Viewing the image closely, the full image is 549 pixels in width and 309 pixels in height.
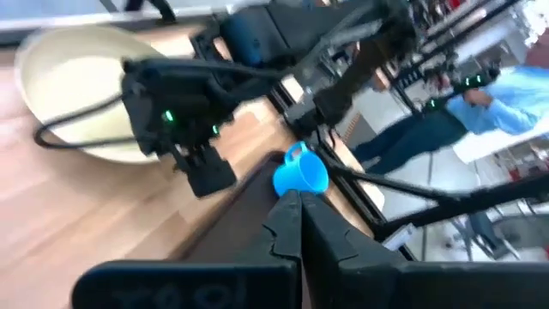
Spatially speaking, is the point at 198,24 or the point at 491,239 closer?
the point at 198,24

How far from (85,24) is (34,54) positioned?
9.9cm

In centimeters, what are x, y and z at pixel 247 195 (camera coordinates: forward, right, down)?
(54.3, -5.6, 7.5)

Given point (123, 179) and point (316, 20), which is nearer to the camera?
point (316, 20)

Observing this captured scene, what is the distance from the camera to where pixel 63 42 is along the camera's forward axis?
415mm

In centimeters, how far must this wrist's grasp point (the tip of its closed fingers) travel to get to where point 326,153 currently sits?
69.8

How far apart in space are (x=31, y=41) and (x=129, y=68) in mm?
241

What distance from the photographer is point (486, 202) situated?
23.65 inches

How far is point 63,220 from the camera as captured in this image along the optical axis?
0.339 meters

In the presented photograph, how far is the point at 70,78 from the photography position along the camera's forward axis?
0.419 m

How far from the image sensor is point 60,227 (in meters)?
0.333

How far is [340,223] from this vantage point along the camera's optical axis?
78mm

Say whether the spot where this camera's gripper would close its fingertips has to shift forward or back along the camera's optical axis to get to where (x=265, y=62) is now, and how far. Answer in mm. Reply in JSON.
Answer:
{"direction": "forward", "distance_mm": 146}

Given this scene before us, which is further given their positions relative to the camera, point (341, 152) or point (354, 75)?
point (341, 152)

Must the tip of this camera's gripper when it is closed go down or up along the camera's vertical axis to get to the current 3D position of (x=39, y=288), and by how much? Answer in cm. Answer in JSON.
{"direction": "down", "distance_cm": 12.4}

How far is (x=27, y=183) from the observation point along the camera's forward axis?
0.331 m

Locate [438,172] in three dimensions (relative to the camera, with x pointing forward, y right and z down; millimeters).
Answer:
(3941, 2319, 228)

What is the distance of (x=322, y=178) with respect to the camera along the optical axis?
585 mm

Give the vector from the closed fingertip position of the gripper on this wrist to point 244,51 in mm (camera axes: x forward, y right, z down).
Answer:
(151, -40, -118)

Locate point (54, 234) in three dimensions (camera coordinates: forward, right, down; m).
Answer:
(0.327, -0.264, 0.092)

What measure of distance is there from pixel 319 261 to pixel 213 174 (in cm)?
30.5

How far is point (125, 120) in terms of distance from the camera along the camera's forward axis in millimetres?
448

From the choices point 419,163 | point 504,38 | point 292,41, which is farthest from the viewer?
point 419,163

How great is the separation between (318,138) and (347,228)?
2.258ft

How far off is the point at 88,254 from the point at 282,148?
17.74 inches

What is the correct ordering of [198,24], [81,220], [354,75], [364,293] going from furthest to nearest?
[198,24]
[354,75]
[81,220]
[364,293]

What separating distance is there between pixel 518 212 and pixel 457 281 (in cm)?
425.7
